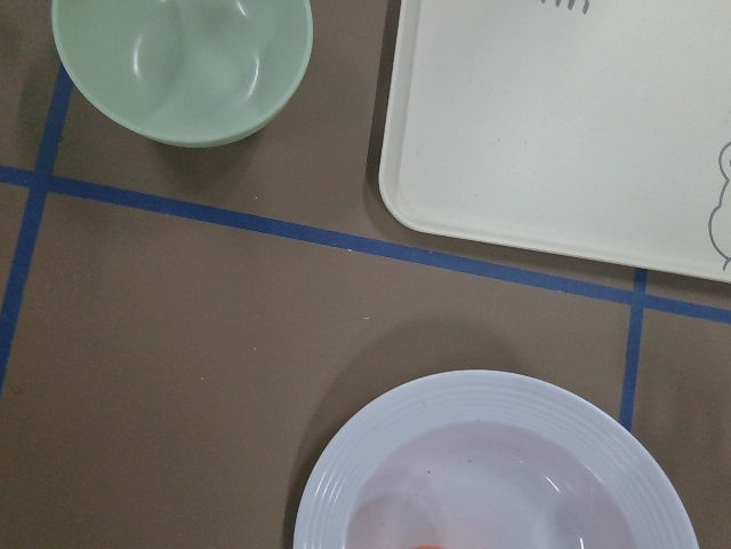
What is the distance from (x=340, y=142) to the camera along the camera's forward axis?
35.2 cm

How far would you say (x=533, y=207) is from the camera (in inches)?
14.54

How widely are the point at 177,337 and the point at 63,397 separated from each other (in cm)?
7.3

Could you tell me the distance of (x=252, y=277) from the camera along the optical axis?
1.108 feet

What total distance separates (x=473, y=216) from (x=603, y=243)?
9.8 centimetres

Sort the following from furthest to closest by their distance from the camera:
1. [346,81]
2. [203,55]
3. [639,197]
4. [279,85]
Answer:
[639,197] → [346,81] → [203,55] → [279,85]

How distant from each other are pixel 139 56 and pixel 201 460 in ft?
0.81

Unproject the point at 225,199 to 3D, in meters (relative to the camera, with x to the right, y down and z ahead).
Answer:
(-0.089, -0.049, 0.338)

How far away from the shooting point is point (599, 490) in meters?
0.35

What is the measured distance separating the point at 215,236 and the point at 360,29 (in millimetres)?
171

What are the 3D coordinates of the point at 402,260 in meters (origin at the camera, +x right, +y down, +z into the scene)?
(0.025, -0.011, 0.354)

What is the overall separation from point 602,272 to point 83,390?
350 millimetres

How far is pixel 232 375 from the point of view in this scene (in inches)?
13.07

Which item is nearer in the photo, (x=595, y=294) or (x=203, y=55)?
(x=203, y=55)

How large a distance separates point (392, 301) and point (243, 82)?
6.57 inches

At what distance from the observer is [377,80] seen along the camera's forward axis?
0.36m

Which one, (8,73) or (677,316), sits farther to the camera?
(677,316)

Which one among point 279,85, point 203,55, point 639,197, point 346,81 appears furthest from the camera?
point 639,197

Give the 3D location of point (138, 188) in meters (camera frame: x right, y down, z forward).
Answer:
(-0.141, -0.055, 0.330)

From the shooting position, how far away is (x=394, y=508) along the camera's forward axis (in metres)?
0.33

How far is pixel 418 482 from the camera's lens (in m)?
0.33

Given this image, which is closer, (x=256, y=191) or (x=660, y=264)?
(x=256, y=191)

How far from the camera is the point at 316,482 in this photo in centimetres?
31.8
